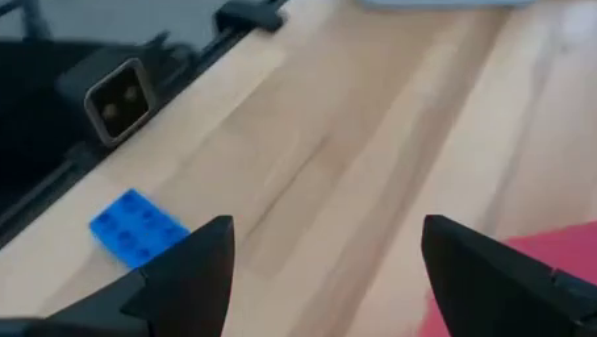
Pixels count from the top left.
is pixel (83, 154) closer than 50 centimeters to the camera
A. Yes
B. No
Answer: A
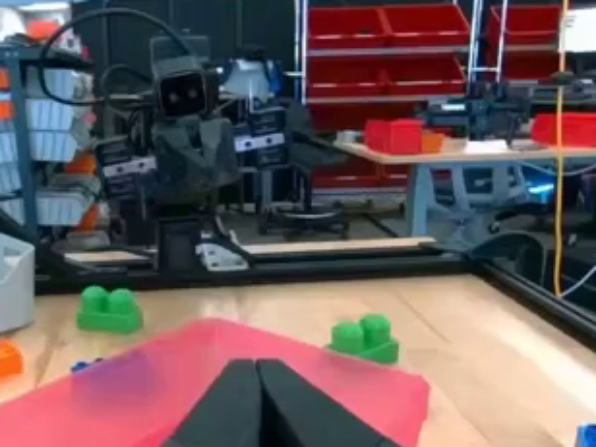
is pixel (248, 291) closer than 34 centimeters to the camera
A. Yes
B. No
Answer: B
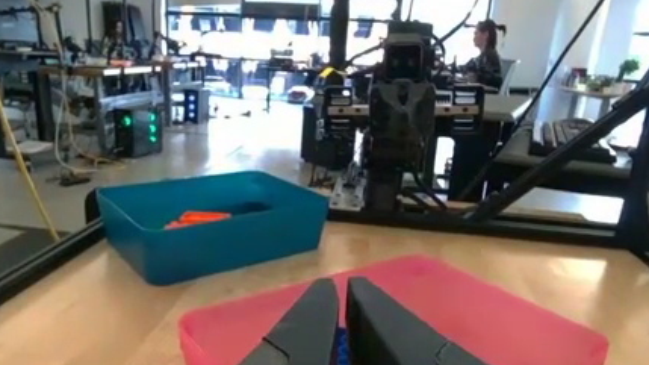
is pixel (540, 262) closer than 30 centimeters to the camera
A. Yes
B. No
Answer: B
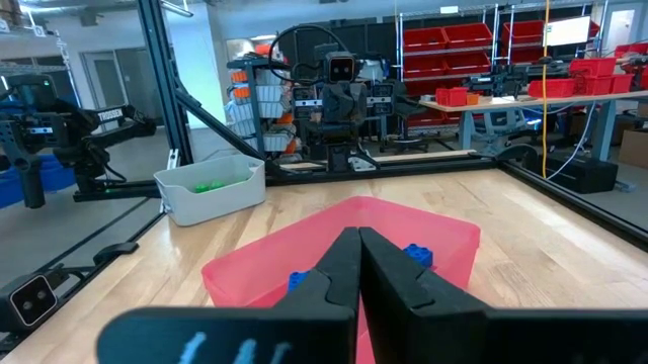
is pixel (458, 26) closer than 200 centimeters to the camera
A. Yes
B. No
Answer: B
